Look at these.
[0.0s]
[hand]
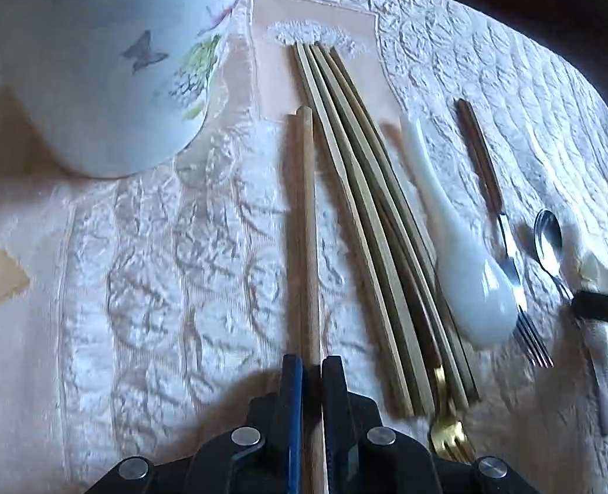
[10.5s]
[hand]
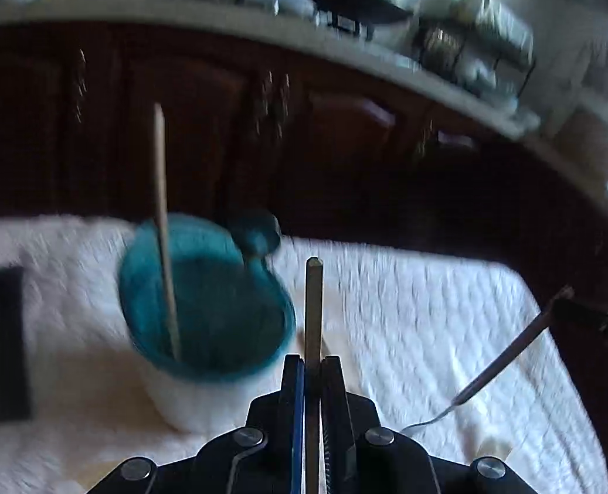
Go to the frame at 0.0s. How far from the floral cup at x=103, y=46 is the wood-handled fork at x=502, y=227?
21.9 cm
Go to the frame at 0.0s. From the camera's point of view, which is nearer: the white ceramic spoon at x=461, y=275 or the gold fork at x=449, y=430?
the gold fork
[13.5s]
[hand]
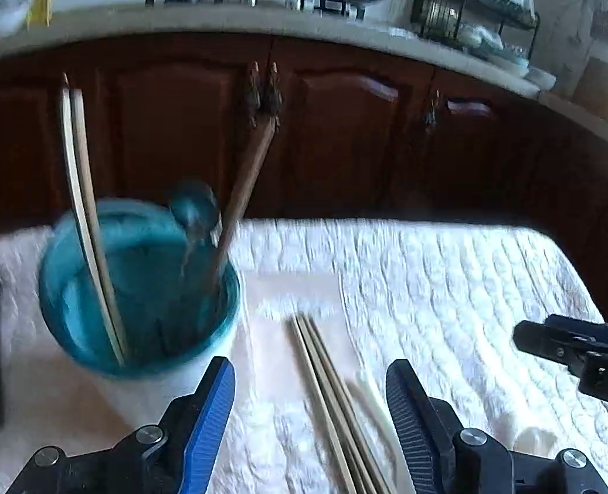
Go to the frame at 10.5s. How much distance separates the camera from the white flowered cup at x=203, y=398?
20.6 cm
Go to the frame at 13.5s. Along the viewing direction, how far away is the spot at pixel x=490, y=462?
6.2 cm
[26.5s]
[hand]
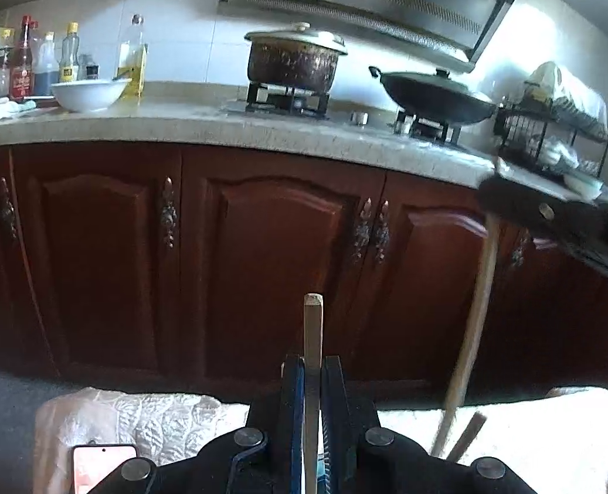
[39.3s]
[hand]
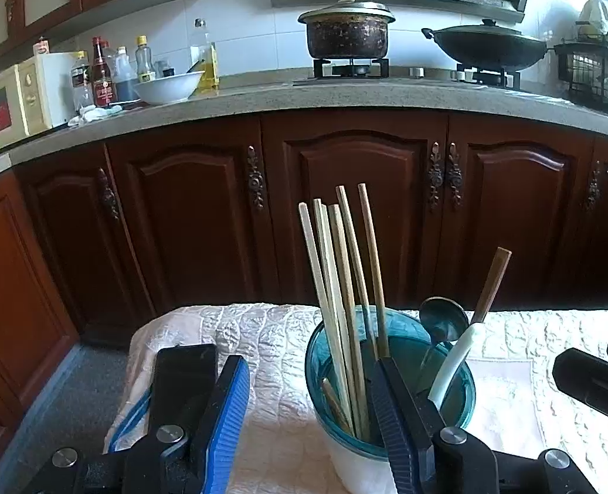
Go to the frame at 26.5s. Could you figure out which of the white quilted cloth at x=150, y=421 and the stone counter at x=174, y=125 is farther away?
the stone counter
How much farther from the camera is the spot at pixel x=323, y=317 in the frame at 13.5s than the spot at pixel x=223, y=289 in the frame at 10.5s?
7.2 cm
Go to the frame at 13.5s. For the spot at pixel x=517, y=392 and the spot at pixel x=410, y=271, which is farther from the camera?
the spot at pixel x=410, y=271
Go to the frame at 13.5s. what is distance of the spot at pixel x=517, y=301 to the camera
40.2 cm
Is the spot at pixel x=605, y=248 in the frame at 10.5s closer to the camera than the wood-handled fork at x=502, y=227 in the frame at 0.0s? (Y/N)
N
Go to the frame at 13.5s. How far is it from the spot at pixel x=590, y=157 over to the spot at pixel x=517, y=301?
65.1 cm
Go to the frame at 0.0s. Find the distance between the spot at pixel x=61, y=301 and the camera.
11.7 cm
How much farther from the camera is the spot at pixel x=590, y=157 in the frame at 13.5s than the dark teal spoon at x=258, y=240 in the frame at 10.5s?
45.5 cm
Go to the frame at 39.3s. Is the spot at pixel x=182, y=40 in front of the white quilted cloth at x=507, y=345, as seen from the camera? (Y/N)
N
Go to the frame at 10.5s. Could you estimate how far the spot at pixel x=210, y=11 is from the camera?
56.0 cm
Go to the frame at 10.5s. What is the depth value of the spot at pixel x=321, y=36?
65.4 cm
